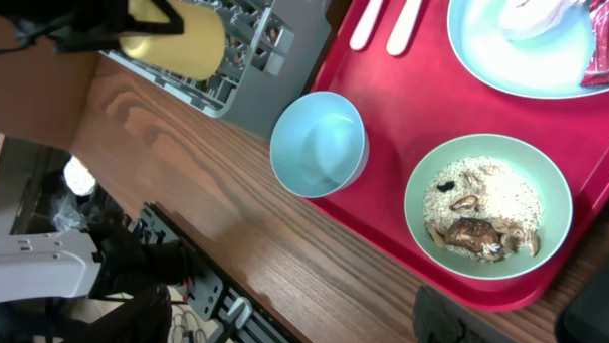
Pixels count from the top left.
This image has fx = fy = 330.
Input: how much further does the gripper need to advance to be level with the white utensil at (360, 36)
Tell me briefly.
Output: Approximately 13.9 inches.
Input: In a straight line, how far is the bowl at (498, 146) from the fingertips? Tell me briefly.
Output: Approximately 10.3 inches.
Input: does the gripper need to shift right to line up with the white utensil at (360, 36)
Output: yes
Input: gripper has to go left to reach the pale-blue plate at (532, 68)?
Output: no
Input: Depth to the pale-blue plate at (532, 68), please. Tell me briefly.
Output: It's about 11.5 inches away.
